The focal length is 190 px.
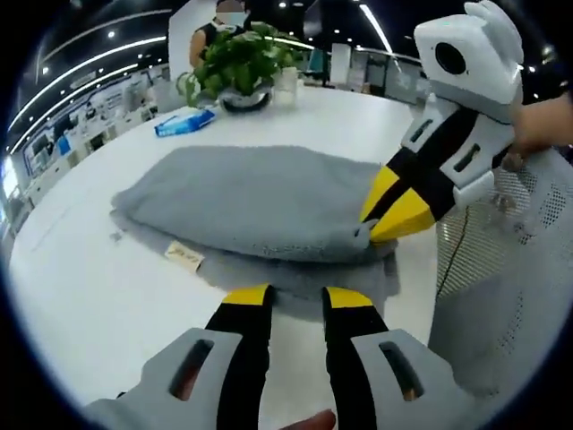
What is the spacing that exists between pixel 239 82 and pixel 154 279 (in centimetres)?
48.4

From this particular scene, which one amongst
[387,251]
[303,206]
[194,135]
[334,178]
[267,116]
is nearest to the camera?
[387,251]

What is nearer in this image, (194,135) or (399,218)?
(399,218)

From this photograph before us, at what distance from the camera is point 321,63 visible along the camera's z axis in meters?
1.460

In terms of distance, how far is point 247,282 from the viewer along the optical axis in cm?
12.9

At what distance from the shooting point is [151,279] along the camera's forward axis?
0.398ft

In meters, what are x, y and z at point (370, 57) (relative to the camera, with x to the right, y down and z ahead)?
(2.220, -4.376, 3.868)

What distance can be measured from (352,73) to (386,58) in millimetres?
1219

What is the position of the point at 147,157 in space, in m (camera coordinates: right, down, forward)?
(-0.333, -0.117, 0.325)

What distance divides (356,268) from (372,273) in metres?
0.013

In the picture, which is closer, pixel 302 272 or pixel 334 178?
pixel 302 272

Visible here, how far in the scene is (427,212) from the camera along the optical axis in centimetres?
9.1

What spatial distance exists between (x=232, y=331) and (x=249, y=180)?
6.20 inches

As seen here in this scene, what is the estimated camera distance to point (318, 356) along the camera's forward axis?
89mm

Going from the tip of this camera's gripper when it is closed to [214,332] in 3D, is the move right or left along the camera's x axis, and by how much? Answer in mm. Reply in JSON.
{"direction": "left", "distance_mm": 30}

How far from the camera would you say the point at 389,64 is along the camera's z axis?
377.9 centimetres

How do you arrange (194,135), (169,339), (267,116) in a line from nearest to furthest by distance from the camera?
(169,339) → (194,135) → (267,116)

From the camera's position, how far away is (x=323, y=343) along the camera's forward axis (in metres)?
0.096

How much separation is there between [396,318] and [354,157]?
0.251 meters

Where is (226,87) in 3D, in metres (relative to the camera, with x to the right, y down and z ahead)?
(-0.186, -0.338, 0.427)

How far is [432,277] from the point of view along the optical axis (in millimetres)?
125

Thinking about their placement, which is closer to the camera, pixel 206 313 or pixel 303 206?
pixel 206 313

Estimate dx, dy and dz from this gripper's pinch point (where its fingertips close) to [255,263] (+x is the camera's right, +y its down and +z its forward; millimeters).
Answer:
(-26, -8, 14)

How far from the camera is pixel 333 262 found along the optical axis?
0.426ft

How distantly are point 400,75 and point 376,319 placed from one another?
625.7cm

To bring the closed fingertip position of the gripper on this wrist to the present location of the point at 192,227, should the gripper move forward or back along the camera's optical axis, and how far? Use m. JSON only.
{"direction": "forward", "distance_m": 0.028}

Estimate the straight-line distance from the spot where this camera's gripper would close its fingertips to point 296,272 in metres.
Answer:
0.009
